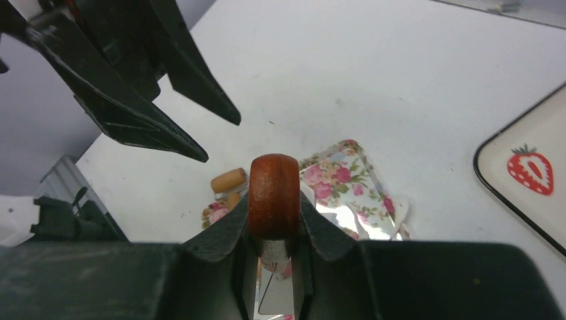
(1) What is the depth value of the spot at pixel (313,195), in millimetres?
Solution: About 456 millimetres.
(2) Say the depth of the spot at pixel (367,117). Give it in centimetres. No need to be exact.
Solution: About 48 centimetres.
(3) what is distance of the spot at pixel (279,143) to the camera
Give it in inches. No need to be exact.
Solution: About 21 inches.
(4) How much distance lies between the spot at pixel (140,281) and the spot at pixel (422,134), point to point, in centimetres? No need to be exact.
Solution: About 47 centimetres.
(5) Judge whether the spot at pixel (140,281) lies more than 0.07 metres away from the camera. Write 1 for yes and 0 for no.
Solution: 0
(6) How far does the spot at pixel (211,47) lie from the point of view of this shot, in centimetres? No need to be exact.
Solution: About 70 centimetres.
